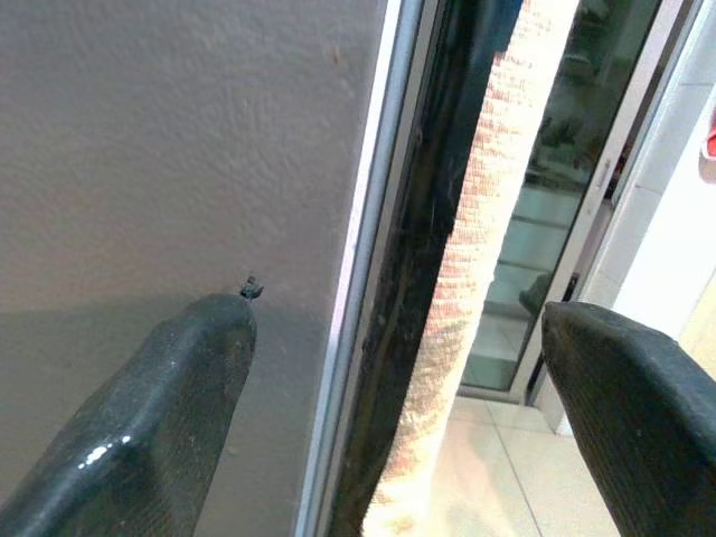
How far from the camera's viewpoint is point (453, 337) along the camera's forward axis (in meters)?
0.130

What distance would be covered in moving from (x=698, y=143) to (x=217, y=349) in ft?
4.358

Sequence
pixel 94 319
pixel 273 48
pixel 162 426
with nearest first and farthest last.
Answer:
1. pixel 162 426
2. pixel 273 48
3. pixel 94 319

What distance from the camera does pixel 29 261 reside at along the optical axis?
106mm

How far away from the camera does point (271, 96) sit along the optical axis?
0.094m

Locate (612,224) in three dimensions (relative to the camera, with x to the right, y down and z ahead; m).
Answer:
(0.701, -0.130, 1.259)

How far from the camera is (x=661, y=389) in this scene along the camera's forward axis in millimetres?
65

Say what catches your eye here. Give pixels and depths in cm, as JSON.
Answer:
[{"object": "fridge door", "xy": [169, 145], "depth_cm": 9.8}]

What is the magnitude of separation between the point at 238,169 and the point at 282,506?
0.107 metres

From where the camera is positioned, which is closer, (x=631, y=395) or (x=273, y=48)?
(x=631, y=395)

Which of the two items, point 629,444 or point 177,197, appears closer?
point 629,444

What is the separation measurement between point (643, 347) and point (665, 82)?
1373 millimetres

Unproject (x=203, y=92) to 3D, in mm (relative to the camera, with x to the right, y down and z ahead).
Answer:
(-33, -37, 93)

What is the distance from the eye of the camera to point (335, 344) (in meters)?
0.123

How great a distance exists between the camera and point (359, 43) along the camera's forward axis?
0.300 ft

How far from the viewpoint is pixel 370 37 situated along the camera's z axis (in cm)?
9.1

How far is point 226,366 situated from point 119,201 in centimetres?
4.9

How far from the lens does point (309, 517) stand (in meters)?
0.148
